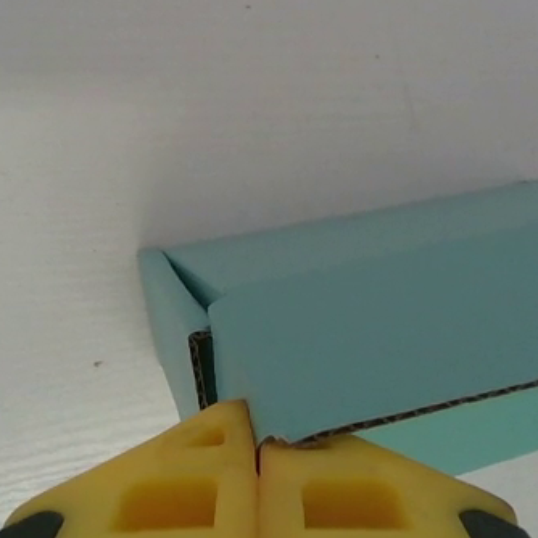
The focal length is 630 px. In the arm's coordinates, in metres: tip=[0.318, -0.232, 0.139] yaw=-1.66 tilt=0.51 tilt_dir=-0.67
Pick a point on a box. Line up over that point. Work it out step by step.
Box: pixel (472, 324)
Spot straight below the gripper: (232, 388)
Offset right in the image: about 0.032 m
Offset up in the image: about 0.015 m
Image right, in the arm's axes = (cos(yaw), sin(yaw)) = (cos(-1.66), sin(-1.66)) = (-0.089, -0.996)
Image up, in the arm's axes = (-sin(yaw), cos(yaw)) = (0.996, -0.089)
Move = offset right * image right + offset up * image up = 0.032 * (-0.089, -0.996) + 0.015 * (0.996, -0.089) = (0.012, -0.033) m
Goal = tip + move = (0.318, -0.232) + (0.012, -0.033) = (0.330, -0.265) m
Distance to move = sqrt(0.012^2 + (-0.033)^2) = 0.035 m
Already lined up (within 0.02 m)? 0.035 >= 0.02, so no
